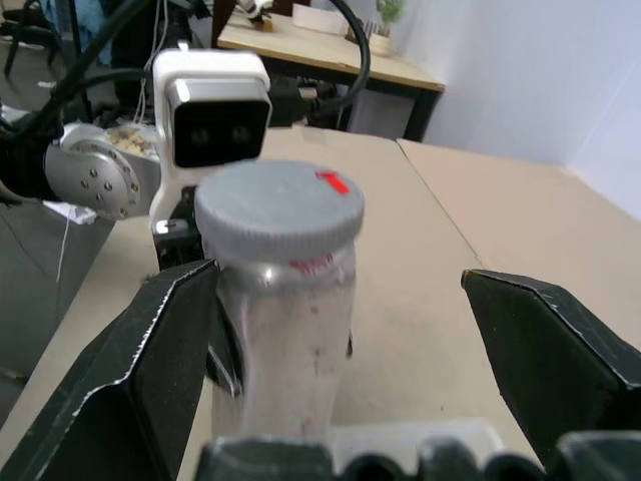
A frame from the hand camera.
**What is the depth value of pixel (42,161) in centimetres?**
25.2cm.

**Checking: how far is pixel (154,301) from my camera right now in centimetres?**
7.1cm.

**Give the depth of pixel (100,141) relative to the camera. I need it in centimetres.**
24.8cm.

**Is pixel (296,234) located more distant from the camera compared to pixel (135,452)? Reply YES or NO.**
YES.

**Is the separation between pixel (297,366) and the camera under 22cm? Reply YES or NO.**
YES.

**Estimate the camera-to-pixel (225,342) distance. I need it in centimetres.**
12.5cm.

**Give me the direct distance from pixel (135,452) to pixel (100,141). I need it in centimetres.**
23.6cm.

